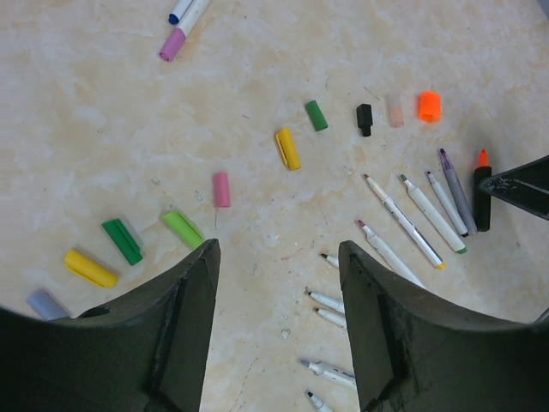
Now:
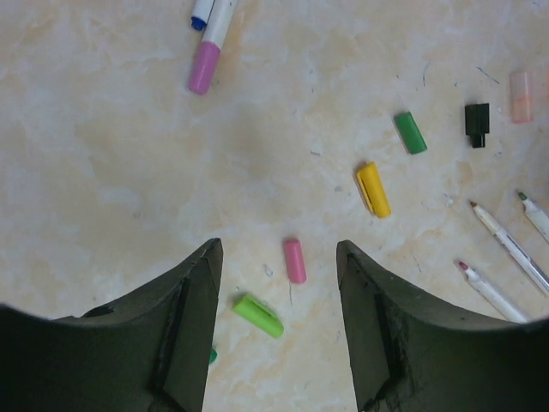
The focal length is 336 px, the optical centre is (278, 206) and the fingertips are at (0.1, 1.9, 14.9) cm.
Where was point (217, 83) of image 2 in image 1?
[180, 57]
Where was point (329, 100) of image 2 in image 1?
[259, 85]
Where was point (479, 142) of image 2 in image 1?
[367, 131]
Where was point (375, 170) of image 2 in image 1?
[289, 132]
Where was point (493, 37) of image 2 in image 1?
[373, 71]
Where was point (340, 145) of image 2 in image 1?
[264, 115]
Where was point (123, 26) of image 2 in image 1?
[122, 11]
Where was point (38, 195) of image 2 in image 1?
[27, 100]
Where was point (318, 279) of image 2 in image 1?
[240, 212]
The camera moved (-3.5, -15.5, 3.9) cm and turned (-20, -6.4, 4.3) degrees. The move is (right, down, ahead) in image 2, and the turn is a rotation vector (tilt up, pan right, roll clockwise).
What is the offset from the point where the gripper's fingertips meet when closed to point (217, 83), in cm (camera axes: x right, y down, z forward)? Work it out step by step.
Same point in image 1: (180, 57)
Lens distortion: small
Without the rotation = (180, 57) rotated by (20, 6.4, -4.3) degrees = (182, -99)
Shift in y = -99 - 83 = -182 px
Pixels from centre = -99 - 206 = -305 px
Depth = (focal length × move down - pixels from centre × move ahead) / shift = (336 × (-15.5) - (-305) × 3.9) / (-182) = (-5208 - (-1189.5)) / (-182) = -4018.5 / (-182) = 22.1 cm
Right of the camera = (x - centre x) × depth / focal length = (217 - 278) × 22.1 / 336 = -4.0 cm
Down from the camera = (y - centre y) × depth / focal length = (83 - 206) × 22.1 / 336 = -8.1 cm
From the fingertips = (right, down, depth) - fingertips = (-4.0, -8.1, 22.1) - (0.1, 1.9, 14.9) = (-4.1, -10.0, 7.2) cm
If I closed now, would that point be between the fingertips? no
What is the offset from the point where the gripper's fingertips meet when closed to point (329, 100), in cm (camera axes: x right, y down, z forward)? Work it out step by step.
Same point in image 1: (259, 85)
Lens distortion: small
Without the rotation = (259, 85) rotated by (20, 6.4, -4.3) degrees = (281, -73)
Shift in y = -73 - 100 = -173 px
Pixels from centre = -73 - 206 = -279 px
Depth = (focal length × move down - pixels from centre × move ahead) / shift = (336 × (-15.5) - (-279) × 3.9) / (-173) = (-5208 - (-1088.1)) / (-173) = -4119.9 / (-173) = 23.8 cm
Right of the camera = (x - centre x) × depth / focal length = (329 - 278) × 23.8 / 336 = 3.6 cm
Down from the camera = (y - centre y) × depth / focal length = (100 - 206) × 23.8 / 336 = -7.5 cm
From the fingertips = (right, down, depth) - fingertips = (3.6, -7.5, 23.8) - (0.1, 1.9, 14.9) = (3.5, -9.4, 8.9) cm
If I closed now, would that point be between the fingertips? no
